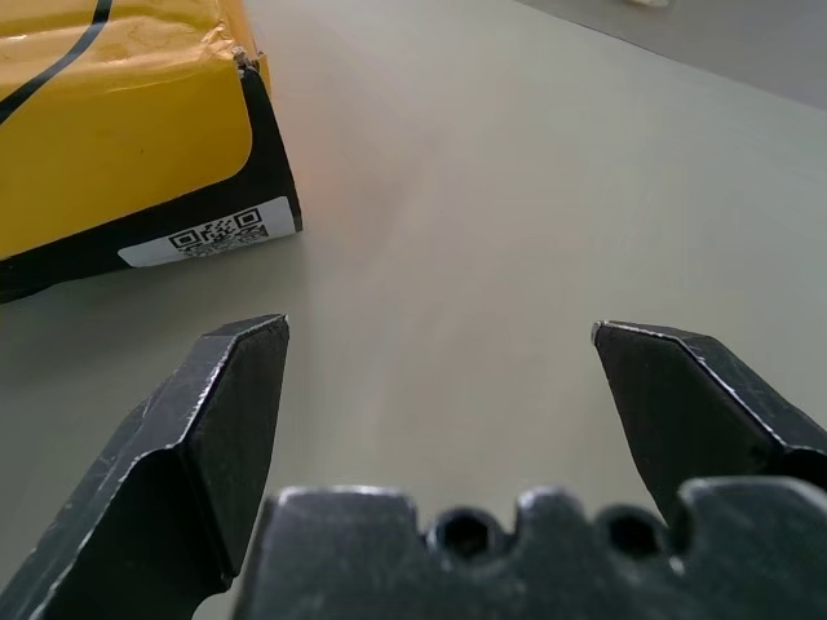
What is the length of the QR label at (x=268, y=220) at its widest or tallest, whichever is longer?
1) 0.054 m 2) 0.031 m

1) 0.054 m

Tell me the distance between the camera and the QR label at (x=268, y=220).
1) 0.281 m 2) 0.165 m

2) 0.165 m

